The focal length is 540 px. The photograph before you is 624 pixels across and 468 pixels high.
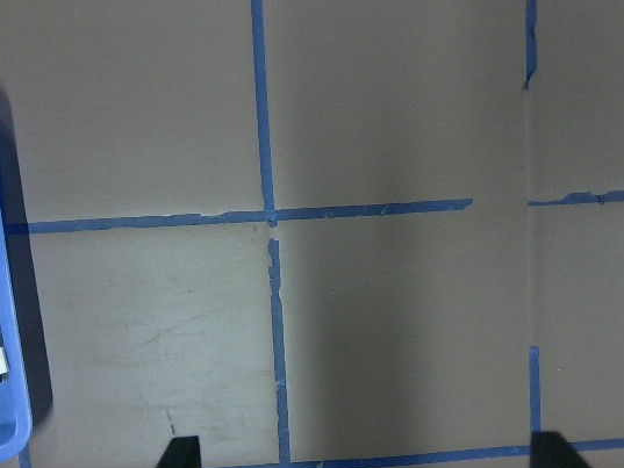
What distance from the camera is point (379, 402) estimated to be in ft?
1.652

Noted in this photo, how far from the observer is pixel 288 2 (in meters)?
0.479

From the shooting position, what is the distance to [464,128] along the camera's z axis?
48.9 cm

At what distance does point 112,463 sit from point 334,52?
431 millimetres

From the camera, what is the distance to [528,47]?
0.485m

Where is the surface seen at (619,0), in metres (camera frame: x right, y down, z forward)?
(0.278, -0.211, 0.485)

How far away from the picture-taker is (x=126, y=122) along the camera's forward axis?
48.2 centimetres

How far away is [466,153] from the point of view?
0.490 meters

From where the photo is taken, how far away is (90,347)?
495mm

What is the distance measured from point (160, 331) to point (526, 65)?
0.412 m

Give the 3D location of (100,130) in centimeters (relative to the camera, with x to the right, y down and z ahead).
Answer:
(-18.7, -9.2, 48.2)

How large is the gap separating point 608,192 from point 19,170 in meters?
0.536

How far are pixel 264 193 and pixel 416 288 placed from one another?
16.6cm

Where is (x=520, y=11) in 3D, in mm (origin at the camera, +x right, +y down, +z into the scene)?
(186, -200, 483)

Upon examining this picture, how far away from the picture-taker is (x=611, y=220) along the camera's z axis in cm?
49.7

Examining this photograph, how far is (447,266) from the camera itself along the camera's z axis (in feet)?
1.629

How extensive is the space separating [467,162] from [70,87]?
1.182 ft

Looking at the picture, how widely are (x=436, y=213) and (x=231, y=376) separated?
243 millimetres
